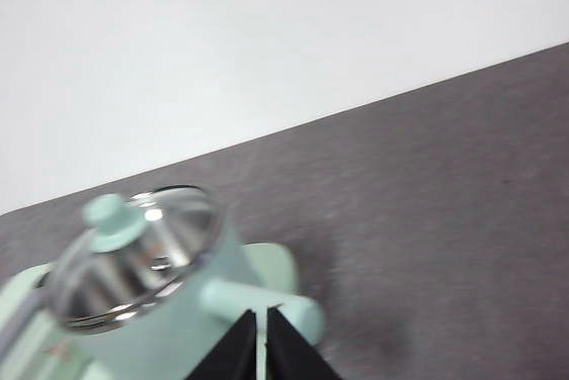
**Where in the image do you see the lid, and how far from the camera (in cm)? If it isn't there, say can't see it.**
x=135, y=252, 35.4 cm

